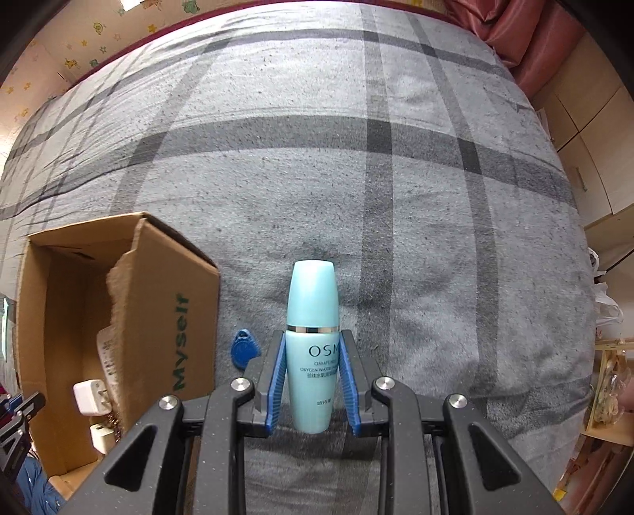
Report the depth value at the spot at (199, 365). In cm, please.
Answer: Approx. 16.2 centimetres.
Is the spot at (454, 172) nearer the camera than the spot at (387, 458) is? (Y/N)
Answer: N.
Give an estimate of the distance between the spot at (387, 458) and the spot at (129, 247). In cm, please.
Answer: Approx. 19.0 centimetres.
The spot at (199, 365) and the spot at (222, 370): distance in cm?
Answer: Approx. 3.2 centimetres.
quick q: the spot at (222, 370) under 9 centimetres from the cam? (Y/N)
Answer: N.
